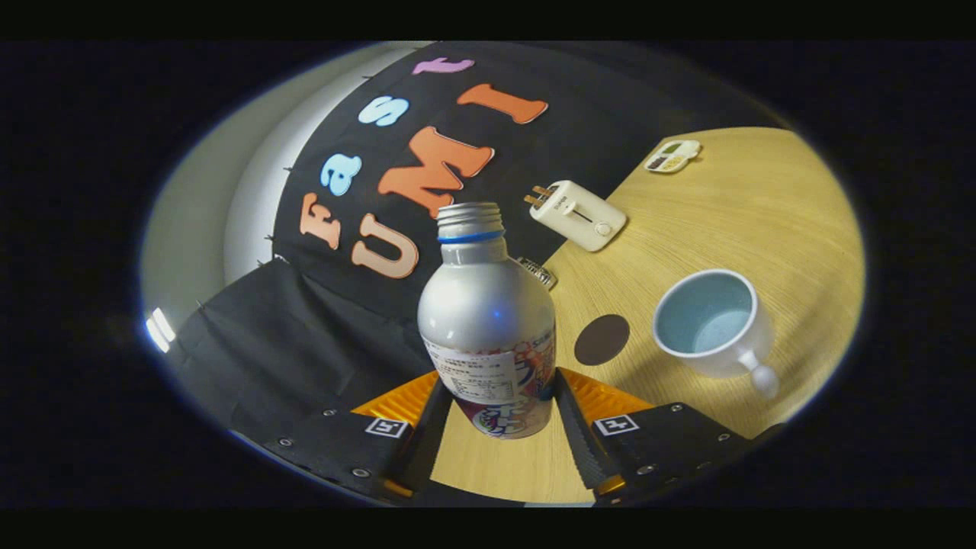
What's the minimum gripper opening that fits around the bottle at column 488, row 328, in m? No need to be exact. 0.06 m
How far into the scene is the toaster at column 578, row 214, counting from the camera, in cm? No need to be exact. 42 cm
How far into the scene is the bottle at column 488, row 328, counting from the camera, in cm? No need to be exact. 9 cm
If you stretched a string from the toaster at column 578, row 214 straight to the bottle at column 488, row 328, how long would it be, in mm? 400 mm
